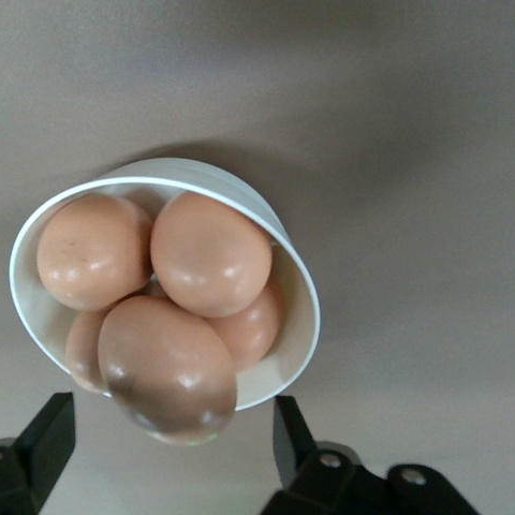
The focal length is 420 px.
What's the forward offset of the bowl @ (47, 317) from the fingertips along the tool axis?
A) 2.1 cm
B) 1.0 cm
Answer: A
Calculate the end-effector-frame translation, excluding approach, that aligns the gripper with the bowl.
A) left by 5.7 cm and up by 3.3 cm
B) left by 5.7 cm and down by 3.3 cm
C) right by 5.7 cm and down by 3.3 cm
D) right by 5.7 cm and up by 3.3 cm
Answer: A
move needed by the fingertips to reach the brown egg @ (164, 362), gripper frame
A) left by 0.3 cm, down by 2.9 cm and back by 2.4 cm
B) left by 0.3 cm, up by 2.9 cm and back by 2.4 cm
Answer: B
